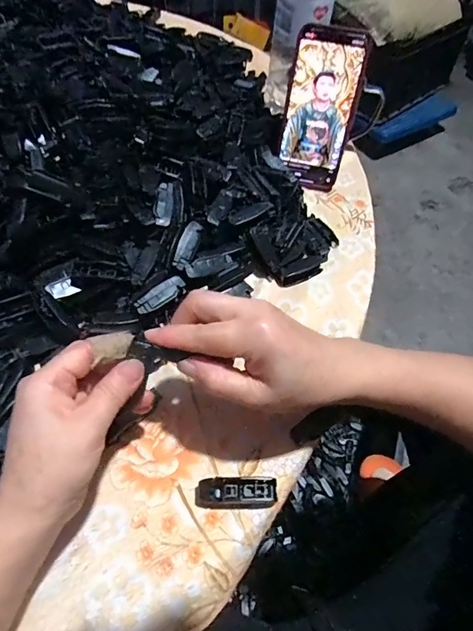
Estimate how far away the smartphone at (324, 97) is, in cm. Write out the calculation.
Opposite edges: (337, 26), (305, 187)
Physical span parallel to the image plane ≈ 18.6 cm
Span in pixels = √((337 - 305)² + (187 - 26)²) = 164 px
Focal length ≈ 400 px
Distance = focal length · physical span / span in pixels = 400 · 18.6 / 164 = 45.4 cm
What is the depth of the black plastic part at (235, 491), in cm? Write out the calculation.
Opposite edges: (194, 493), (276, 493)
Physical span parallel to the image plane ≈ 6.0 cm
Span in pixels = 276 - 194 = 82 px
Distance = focal length · physical span / span in pixels = 400 · 6.0 / 82 = 29.3 cm
